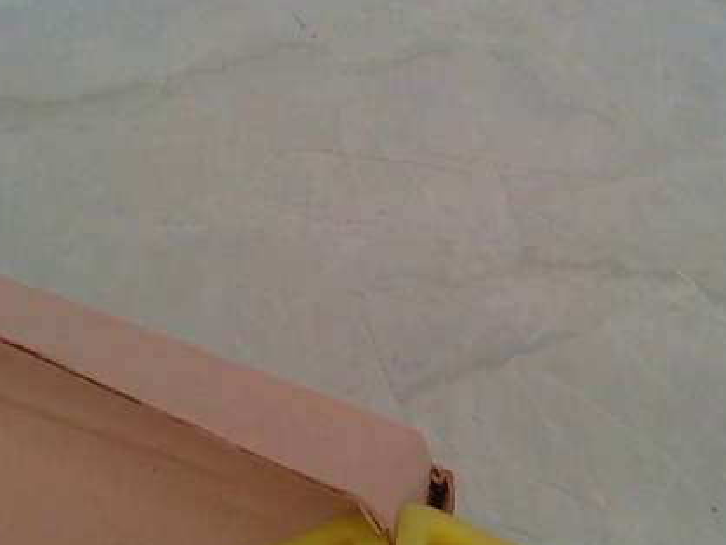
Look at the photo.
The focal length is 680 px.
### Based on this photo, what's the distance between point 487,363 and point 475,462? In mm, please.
34 mm

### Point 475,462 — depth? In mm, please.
212 mm

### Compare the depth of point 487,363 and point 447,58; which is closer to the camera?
Point 487,363

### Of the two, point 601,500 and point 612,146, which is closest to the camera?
Point 601,500

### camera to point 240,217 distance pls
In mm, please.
264 mm

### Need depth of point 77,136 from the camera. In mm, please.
291 mm

